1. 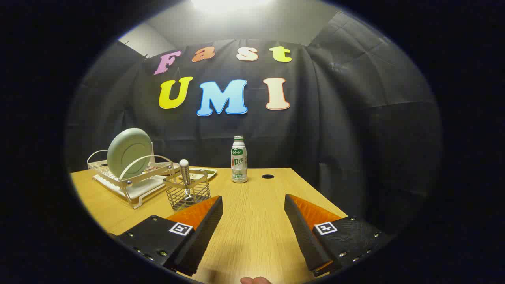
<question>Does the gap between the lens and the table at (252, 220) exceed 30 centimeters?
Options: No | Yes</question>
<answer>No</answer>
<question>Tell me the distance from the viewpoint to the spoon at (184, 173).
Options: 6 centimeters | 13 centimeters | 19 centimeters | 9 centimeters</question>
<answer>19 centimeters</answer>
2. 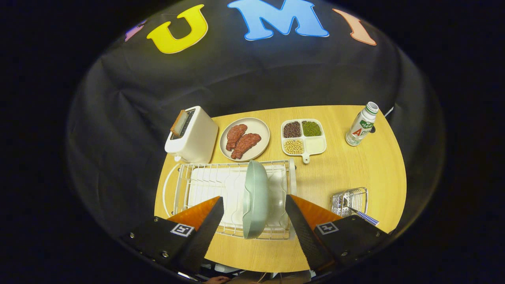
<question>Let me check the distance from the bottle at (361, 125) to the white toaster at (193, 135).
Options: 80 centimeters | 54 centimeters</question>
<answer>54 centimeters</answer>
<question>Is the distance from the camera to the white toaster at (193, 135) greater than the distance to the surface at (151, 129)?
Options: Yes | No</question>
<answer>No</answer>
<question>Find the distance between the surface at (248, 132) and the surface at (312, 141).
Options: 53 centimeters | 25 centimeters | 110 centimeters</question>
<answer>25 centimeters</answer>
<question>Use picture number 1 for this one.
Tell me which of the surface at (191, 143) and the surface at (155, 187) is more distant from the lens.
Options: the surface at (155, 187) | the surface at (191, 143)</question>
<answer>the surface at (191, 143)</answer>
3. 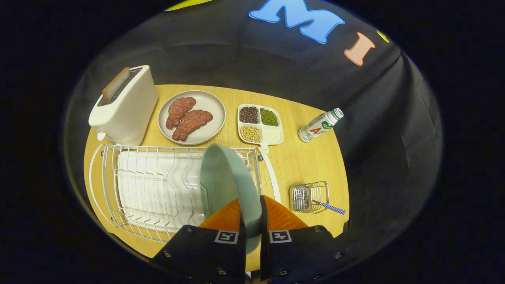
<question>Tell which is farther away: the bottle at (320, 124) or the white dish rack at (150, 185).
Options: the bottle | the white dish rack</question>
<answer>the bottle</answer>
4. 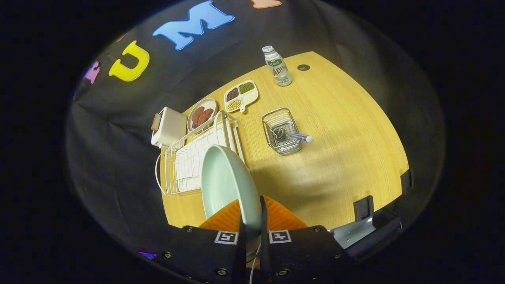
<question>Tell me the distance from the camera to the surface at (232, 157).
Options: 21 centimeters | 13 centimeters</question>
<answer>13 centimeters</answer>
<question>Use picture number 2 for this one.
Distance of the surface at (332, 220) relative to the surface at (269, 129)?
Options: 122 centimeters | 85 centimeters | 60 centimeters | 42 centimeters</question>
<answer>42 centimeters</answer>
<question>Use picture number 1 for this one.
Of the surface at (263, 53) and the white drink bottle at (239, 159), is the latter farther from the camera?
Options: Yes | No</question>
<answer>No</answer>
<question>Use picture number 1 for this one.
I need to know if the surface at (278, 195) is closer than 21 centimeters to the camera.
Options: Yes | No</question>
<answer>No</answer>
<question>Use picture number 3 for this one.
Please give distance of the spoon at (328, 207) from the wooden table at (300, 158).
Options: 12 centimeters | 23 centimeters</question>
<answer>23 centimeters</answer>
